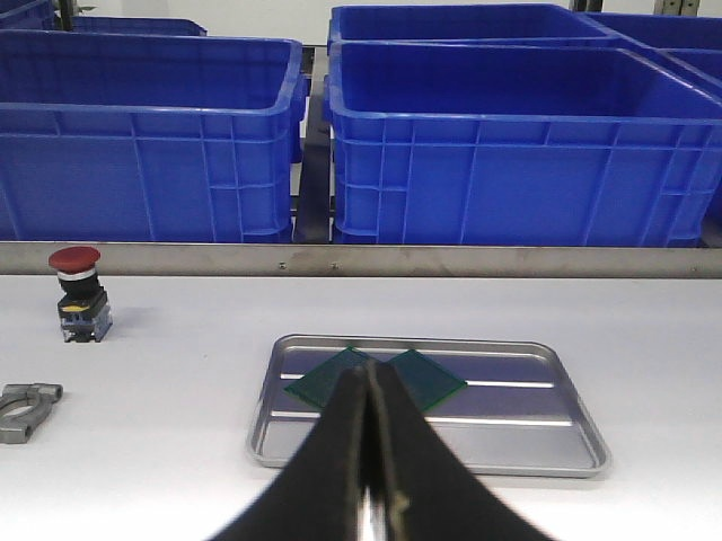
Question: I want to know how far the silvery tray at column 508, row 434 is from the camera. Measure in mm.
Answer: 387

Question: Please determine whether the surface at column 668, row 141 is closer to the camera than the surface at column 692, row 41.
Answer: Yes

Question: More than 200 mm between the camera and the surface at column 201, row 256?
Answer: Yes

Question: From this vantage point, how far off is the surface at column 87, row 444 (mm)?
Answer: 371

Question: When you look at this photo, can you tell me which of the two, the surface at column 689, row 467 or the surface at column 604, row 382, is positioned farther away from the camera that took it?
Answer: surface at column 604, row 382

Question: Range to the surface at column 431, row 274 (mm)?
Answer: 620

